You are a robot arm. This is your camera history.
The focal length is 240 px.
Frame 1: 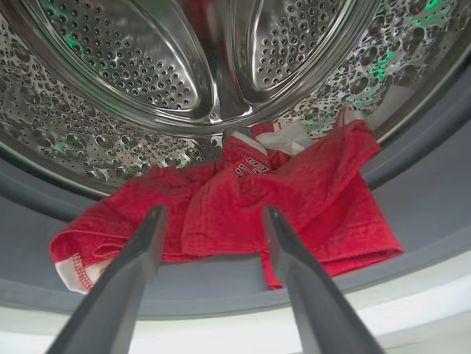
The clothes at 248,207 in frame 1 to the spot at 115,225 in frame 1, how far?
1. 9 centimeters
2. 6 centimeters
1
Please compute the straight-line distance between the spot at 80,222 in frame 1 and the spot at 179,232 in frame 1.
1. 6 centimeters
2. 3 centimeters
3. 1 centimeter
1
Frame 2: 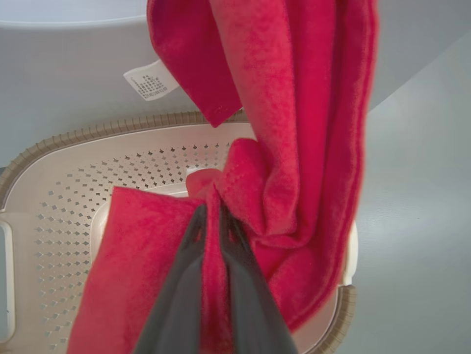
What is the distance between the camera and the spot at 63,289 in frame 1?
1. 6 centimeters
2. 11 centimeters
2
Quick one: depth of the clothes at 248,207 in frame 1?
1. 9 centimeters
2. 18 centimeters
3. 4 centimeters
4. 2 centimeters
2
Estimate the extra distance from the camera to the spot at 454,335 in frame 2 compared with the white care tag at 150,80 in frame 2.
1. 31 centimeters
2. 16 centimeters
2
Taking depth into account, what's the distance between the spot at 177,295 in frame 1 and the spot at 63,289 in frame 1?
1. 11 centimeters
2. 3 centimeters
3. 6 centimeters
3
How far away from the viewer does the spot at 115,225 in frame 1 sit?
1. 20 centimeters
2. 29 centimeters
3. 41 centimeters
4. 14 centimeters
4
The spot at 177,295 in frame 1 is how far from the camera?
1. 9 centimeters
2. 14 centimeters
2
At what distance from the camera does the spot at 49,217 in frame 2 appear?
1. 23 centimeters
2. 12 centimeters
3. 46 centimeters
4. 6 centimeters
1
